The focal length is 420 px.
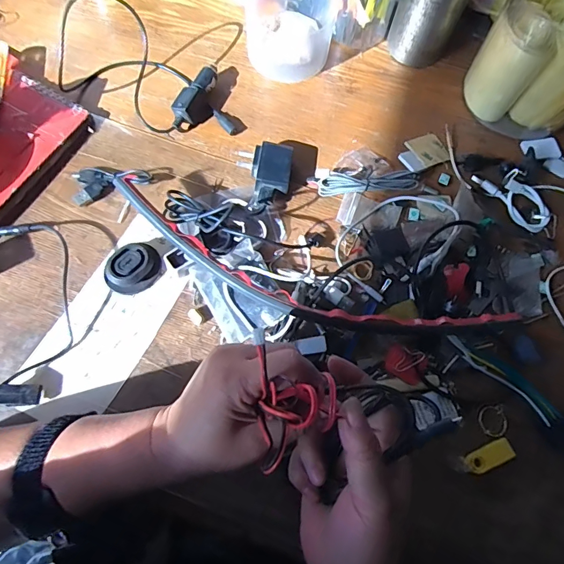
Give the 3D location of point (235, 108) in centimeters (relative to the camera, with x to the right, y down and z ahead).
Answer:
(-5.1, -19.0, 46.0)

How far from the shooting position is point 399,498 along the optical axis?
0.23 meters

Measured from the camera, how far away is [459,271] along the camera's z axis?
38.0 cm

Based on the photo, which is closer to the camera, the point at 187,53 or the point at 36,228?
the point at 36,228

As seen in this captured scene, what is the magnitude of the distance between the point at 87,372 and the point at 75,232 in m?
0.14

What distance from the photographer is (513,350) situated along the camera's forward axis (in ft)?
1.24

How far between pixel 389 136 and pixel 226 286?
24.3 centimetres

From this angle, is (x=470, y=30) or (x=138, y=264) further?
(x=470, y=30)

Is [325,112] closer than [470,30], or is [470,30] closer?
[325,112]

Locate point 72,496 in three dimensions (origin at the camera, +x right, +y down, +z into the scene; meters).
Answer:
(-0.132, 0.135, 0.264)

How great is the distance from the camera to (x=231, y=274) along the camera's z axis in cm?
36.0

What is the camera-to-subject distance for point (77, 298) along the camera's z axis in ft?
1.22

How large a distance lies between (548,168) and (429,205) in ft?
0.47

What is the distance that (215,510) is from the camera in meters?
0.32

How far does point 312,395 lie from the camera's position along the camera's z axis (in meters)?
0.22

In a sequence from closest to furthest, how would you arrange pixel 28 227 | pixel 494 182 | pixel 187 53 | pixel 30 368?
1. pixel 30 368
2. pixel 28 227
3. pixel 494 182
4. pixel 187 53

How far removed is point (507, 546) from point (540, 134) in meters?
0.41

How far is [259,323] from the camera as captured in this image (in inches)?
14.76

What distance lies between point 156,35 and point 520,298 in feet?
1.58

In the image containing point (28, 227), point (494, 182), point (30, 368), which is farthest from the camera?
point (494, 182)

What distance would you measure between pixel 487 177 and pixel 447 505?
1.022 feet

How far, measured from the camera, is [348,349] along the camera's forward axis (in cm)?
36.8

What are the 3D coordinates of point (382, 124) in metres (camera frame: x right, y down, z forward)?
(0.110, -0.172, 0.459)
